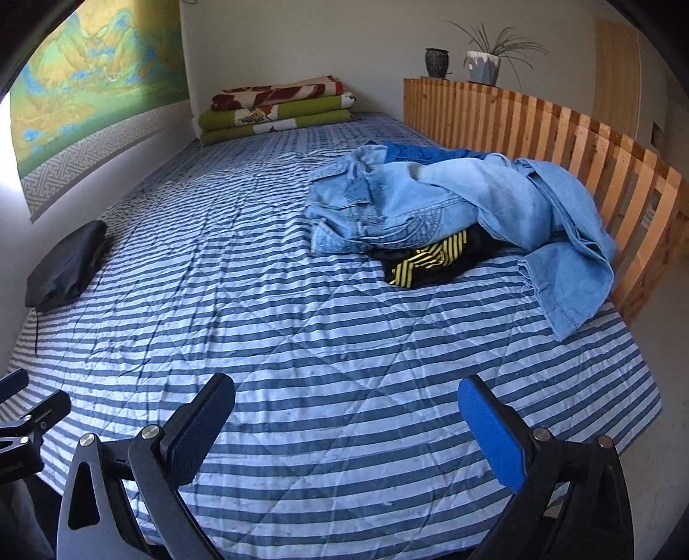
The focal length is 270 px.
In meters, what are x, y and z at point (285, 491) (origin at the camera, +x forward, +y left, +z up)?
(0.176, 0.049, -0.159)

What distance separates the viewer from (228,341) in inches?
11.27

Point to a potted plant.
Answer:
(485, 65)

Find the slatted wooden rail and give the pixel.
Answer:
[560,129]

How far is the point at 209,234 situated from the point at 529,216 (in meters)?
0.552

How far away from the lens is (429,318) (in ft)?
0.955

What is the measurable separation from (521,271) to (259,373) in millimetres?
358

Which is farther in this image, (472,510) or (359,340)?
(359,340)

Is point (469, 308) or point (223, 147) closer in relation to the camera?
point (469, 308)

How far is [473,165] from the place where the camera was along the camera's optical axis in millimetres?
343

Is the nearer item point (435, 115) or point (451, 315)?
point (451, 315)

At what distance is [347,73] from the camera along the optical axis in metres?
1.263

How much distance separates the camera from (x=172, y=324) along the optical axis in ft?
1.005

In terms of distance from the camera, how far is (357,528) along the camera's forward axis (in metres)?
0.150

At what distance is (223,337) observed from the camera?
0.950 feet

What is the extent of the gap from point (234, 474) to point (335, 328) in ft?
0.603

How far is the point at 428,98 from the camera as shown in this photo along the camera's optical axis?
86.2 cm

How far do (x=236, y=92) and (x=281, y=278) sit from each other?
4.686ft

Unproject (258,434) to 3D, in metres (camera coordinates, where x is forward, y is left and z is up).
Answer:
(0.212, 0.078, -0.123)
